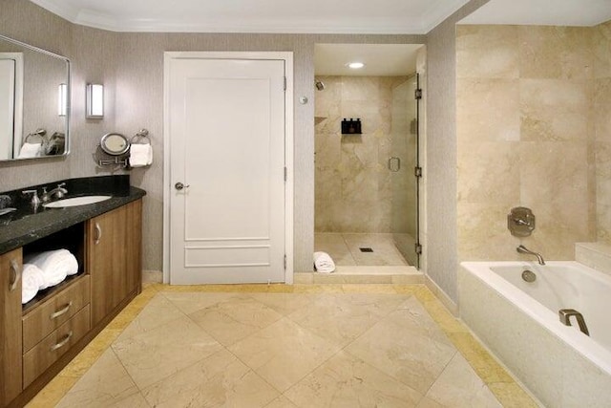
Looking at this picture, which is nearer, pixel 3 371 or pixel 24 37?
pixel 3 371

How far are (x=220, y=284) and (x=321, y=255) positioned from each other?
1000 mm

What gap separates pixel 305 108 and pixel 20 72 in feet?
6.77

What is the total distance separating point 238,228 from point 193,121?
1036 millimetres

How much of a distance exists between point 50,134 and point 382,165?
378 cm

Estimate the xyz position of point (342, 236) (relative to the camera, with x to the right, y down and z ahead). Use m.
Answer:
(0.51, 0.45, 4.79)

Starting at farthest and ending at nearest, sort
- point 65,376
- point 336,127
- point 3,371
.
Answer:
point 336,127 → point 65,376 → point 3,371

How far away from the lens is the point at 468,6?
2371 mm

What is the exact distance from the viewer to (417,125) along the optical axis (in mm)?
3344

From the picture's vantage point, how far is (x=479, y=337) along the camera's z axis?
7.41 ft

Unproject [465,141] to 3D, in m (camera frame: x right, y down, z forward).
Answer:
(1.17, -0.45, 2.52)

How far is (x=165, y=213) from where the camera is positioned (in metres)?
3.11

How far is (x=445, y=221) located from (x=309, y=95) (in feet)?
5.25

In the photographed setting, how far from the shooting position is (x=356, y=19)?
3010 millimetres

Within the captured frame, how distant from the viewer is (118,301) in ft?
8.41

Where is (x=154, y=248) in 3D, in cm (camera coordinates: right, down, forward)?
(-138, 41, 315)

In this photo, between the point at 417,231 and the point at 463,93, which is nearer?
the point at 463,93

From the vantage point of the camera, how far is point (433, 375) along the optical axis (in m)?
1.87

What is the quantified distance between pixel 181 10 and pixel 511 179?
114 inches

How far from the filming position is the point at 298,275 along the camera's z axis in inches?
126

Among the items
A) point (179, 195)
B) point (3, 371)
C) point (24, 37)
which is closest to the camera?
point (3, 371)

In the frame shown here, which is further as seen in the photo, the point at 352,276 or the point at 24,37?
the point at 352,276

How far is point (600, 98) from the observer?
2479 millimetres
